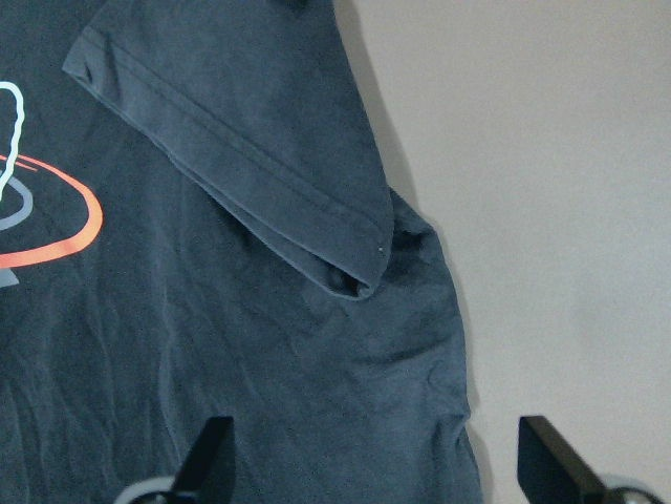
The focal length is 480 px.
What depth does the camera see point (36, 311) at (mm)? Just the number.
245
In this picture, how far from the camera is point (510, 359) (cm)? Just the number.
22.2
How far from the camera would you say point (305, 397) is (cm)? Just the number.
22.6
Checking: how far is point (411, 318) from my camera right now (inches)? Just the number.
8.6
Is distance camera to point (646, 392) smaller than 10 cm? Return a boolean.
False
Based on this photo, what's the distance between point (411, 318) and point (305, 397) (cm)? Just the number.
6.2
